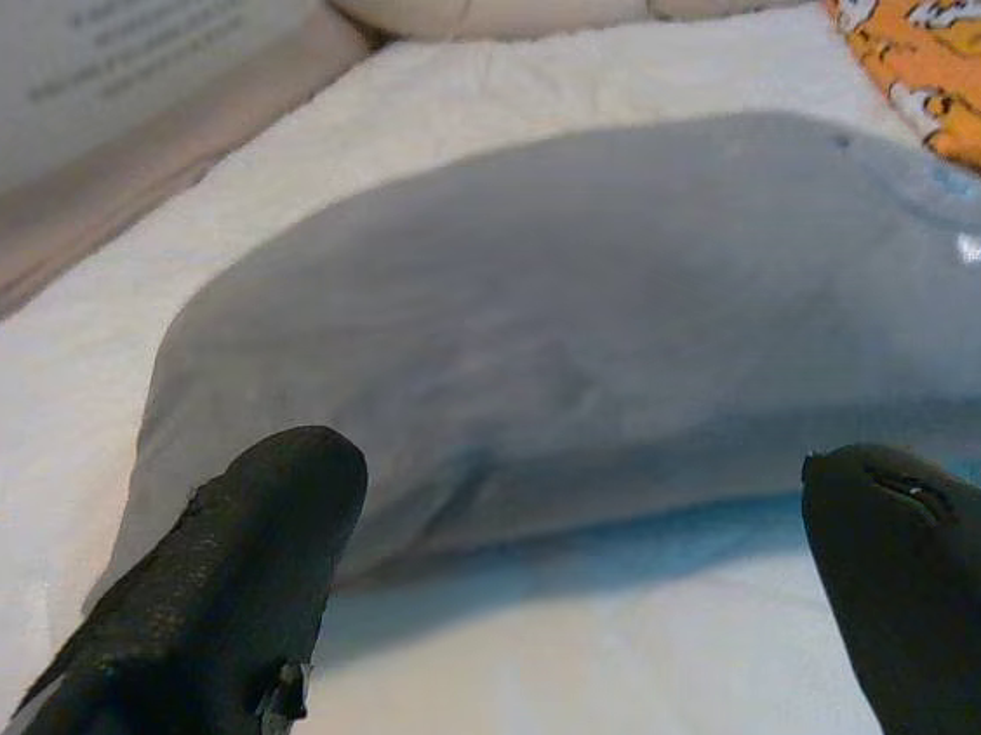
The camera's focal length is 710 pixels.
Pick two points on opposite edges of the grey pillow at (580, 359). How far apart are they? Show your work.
Actual size ≈ 16.4 cm
Opposite edges: (539, 144), (611, 520)
Apparent size = √((611 - 539)² + (520 - 144)²) = 383 px
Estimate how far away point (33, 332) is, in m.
0.594
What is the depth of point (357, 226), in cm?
27.0
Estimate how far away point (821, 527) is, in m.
0.095
